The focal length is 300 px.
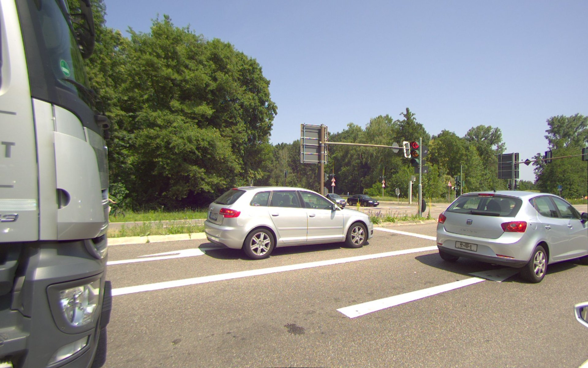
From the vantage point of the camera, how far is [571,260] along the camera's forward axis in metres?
6.18

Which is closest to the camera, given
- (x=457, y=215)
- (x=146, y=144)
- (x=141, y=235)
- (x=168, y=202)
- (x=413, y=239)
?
(x=457, y=215)

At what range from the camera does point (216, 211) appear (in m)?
5.92

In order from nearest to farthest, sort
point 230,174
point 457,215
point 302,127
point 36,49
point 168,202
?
1. point 36,49
2. point 457,215
3. point 302,127
4. point 168,202
5. point 230,174

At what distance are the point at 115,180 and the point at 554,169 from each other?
96.4 metres

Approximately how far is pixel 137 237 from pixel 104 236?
678mm

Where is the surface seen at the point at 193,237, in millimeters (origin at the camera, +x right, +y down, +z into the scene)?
(-2701, 1276, 7885)

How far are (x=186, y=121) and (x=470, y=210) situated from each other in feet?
61.8

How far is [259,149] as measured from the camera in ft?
117

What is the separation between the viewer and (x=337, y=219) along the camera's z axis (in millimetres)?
7057

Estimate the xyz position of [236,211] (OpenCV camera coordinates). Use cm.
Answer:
(-117, 47, 593)

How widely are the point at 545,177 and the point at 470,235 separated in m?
97.8

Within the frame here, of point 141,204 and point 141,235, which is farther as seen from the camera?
point 141,204

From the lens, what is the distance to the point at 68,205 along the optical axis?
1589 millimetres

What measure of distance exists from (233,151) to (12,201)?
26957 mm

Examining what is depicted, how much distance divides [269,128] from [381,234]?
25.9 metres

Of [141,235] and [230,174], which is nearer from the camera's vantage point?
[141,235]

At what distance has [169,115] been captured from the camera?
2057 cm

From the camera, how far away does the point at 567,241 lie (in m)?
5.59

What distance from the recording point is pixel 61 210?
1.57 meters

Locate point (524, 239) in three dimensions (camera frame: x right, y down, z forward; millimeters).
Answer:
(3645, 814, 4822)

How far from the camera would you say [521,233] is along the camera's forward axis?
482 cm

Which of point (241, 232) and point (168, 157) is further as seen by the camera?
point (168, 157)
